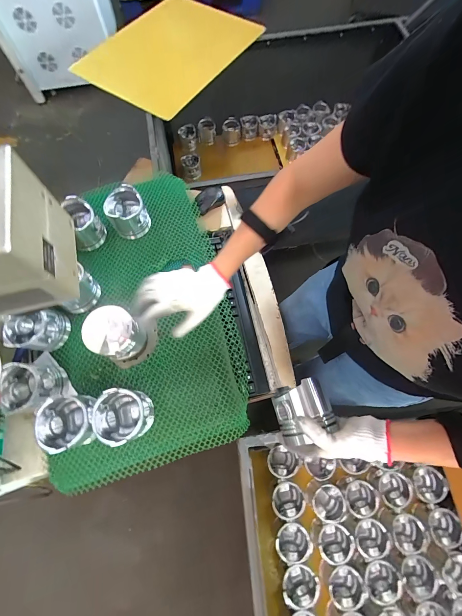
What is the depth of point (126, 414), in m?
0.467
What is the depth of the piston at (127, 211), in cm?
67.3
